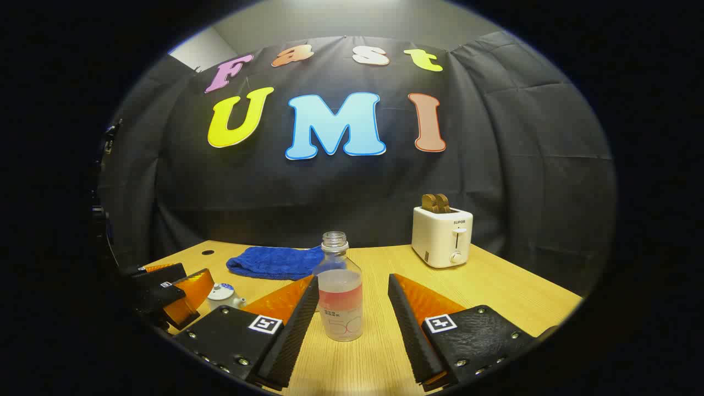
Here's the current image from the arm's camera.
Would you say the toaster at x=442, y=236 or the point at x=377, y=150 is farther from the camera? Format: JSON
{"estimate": "point at x=377, y=150"}
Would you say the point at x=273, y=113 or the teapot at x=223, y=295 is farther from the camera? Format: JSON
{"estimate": "point at x=273, y=113"}
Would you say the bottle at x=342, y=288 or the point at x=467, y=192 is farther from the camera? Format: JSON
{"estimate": "point at x=467, y=192"}
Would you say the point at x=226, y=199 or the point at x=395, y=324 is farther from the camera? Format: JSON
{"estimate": "point at x=226, y=199"}
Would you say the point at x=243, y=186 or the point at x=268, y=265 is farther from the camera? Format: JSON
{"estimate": "point at x=243, y=186"}
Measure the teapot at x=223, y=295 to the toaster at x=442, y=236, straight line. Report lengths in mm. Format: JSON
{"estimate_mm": 468}
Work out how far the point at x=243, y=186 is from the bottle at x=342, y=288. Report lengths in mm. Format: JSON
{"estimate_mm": 634}
